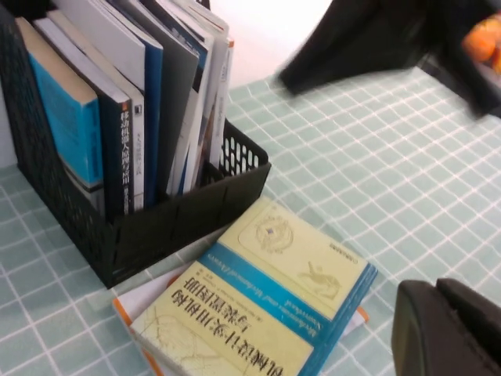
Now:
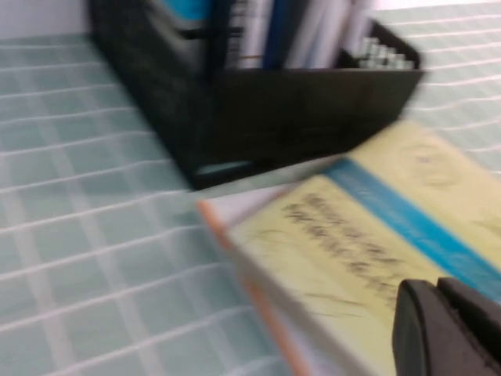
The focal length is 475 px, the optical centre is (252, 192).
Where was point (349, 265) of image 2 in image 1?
[215, 329]
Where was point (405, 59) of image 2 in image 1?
[253, 154]
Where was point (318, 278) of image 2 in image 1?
[194, 344]
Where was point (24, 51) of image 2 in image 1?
out of view
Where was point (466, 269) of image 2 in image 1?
[293, 313]
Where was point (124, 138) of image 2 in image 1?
[53, 254]
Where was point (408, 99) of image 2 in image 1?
[257, 184]
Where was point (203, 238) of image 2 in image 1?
[119, 324]
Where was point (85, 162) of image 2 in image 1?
[27, 282]
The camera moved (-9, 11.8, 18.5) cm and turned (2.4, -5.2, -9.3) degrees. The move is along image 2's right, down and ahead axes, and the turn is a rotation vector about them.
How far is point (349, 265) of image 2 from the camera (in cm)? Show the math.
Same point in image 1: (215, 329)
Lens distortion: small
Corrected for the turn = (215, 329) rotated by (-2.4, 5.2, 9.3) degrees = (234, 346)
Parallax in x = 234 − 349 = -115 px
Pixels from centre = 234 − 252 = -18 px
Depth = (focal length × move right − pixels from centre × move ahead) ÷ parallax = (475 × (-9) − (-18) × 18.5) ÷ (-115) = (-4275 − (-333)) ÷ (-115) = -3942 ÷ (-115) = 34.3 cm
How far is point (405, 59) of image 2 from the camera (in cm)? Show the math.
Same point in image 1: (253, 154)
Lens distortion: small
Corrected for the turn = (253, 154) rotated by (-2.4, 5.2, 9.3) degrees = (301, 178)
Parallax in y = 178 − 59 = 119 px
Pixels from centre = 178 − 192 = -14 px
Depth = (focal length × move down − pixels from centre × move ahead) ÷ parallax = (475 × 11.8 − (-14) × 18.5) ÷ 119 = (5605 − (-259)) ÷ 119 = 5864 ÷ 119 = 49.3 cm
